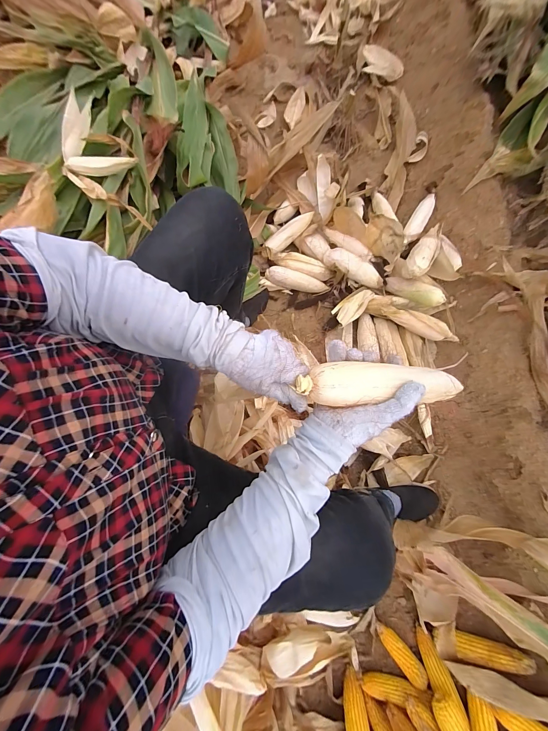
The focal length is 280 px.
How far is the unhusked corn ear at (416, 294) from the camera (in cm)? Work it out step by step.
Endpoints: (385, 289), (445, 295)
Physical size ~ 18.1 cm
Size in pixels = sqrt((445 - 385)**2 + (295 - 289)**2) = 60 px
Depth = focal length * physical size / size in pixels = 280 * 18.1 / 60 = 84.5 cm
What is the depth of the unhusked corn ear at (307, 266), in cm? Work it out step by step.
Endpoints: (277, 255), (331, 275)
Physical size ~ 18.9 cm
Size in pixels = sqrt((331 - 277)**2 + (275 - 255)**2) = 58 px
Depth = focal length * physical size / size in pixels = 280 * 18.9 / 58 = 91.2 cm
